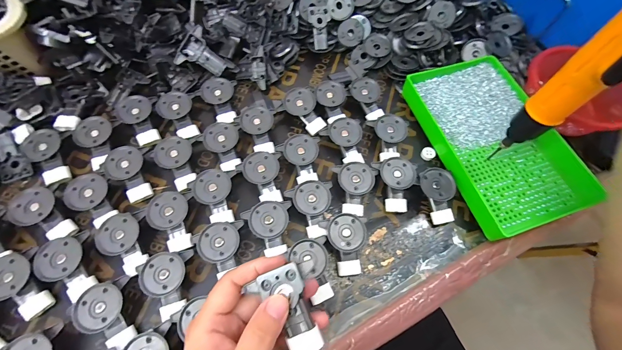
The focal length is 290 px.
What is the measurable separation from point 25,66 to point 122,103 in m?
0.13

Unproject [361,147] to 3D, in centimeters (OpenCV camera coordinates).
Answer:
(7.0, -3.8, 40.4)

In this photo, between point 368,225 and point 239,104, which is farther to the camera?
point 239,104

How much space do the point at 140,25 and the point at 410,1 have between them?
1.250 feet

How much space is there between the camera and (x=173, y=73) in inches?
16.26

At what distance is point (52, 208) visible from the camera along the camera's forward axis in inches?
12.92

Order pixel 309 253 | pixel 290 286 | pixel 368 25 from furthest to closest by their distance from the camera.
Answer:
1. pixel 368 25
2. pixel 309 253
3. pixel 290 286

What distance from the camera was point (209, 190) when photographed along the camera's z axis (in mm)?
342

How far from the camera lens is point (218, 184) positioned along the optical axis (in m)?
0.35

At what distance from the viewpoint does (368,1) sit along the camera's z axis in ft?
1.48

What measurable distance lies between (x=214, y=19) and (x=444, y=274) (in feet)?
1.54

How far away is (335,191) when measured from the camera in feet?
1.24

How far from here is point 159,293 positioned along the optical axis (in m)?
0.29

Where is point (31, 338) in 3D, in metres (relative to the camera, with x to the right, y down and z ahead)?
(-0.260, 0.152, 0.269)

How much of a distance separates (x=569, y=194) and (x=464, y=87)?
194mm

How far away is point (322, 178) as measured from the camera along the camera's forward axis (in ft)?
1.26

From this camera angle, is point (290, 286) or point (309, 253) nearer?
point (290, 286)

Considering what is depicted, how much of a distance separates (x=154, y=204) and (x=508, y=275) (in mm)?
1260

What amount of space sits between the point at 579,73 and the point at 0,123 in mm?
606

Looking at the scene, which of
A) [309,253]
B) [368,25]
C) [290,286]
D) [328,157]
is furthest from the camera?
[368,25]

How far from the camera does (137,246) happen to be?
1.049 ft

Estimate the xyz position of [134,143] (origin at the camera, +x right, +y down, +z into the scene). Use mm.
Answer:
(-237, -43, 388)

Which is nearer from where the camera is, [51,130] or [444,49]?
[51,130]
